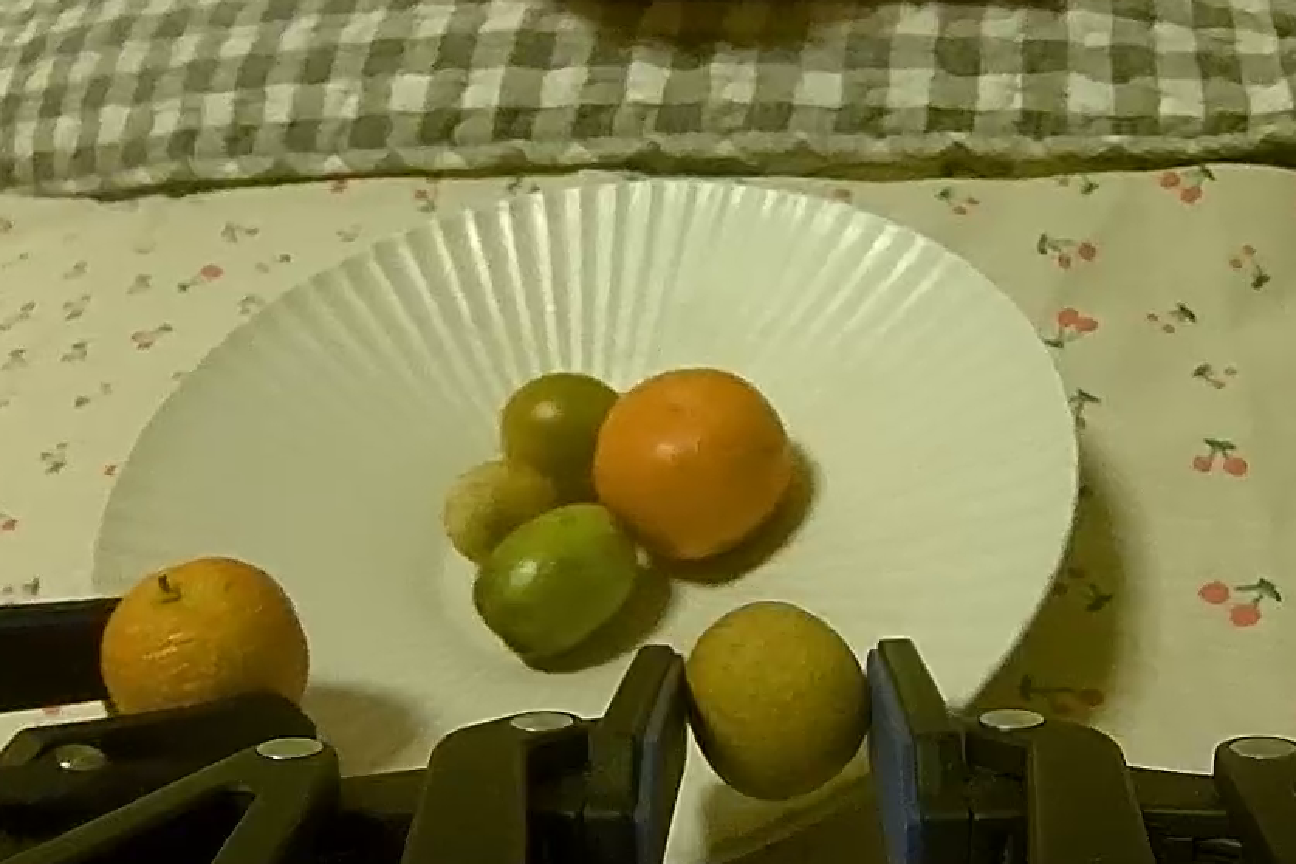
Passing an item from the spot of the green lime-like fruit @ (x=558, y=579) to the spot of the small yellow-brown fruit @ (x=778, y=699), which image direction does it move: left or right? right
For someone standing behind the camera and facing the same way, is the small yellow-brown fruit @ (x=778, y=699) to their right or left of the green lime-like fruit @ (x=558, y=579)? right
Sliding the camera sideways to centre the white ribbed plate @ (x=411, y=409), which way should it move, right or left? left
